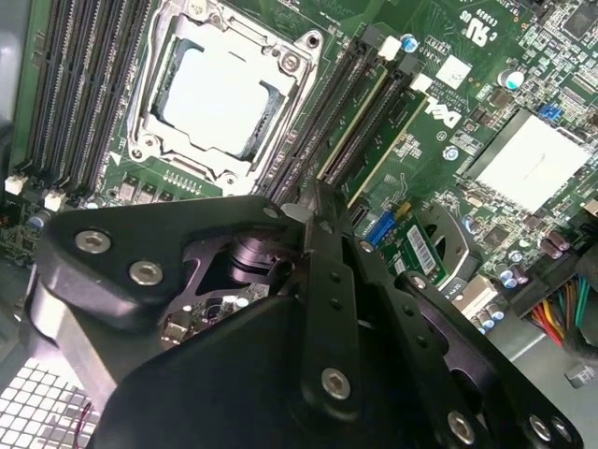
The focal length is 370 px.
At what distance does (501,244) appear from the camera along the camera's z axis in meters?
0.231

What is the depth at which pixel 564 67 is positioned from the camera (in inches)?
6.97

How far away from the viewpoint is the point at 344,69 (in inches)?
6.94

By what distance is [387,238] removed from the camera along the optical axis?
0.690 feet

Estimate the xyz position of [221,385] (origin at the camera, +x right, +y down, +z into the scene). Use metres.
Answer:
(-0.013, 0.028, 0.063)

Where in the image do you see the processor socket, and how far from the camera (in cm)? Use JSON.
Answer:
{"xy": [220, 94], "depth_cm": 17.8}

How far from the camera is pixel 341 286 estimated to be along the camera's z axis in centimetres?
9.5

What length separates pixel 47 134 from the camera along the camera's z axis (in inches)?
7.69

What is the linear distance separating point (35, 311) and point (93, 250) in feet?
0.061

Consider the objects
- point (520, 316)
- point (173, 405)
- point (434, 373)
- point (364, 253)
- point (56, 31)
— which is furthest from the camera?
point (520, 316)

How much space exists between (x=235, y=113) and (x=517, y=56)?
0.138m

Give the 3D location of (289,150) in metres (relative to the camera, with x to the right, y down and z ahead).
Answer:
(-0.005, -0.038, 0.199)

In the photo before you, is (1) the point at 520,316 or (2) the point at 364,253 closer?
(2) the point at 364,253

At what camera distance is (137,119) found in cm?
18.8

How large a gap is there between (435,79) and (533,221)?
108 millimetres

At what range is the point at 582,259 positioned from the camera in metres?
0.203

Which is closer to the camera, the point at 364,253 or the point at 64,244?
the point at 64,244

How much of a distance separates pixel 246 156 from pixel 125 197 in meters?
0.074
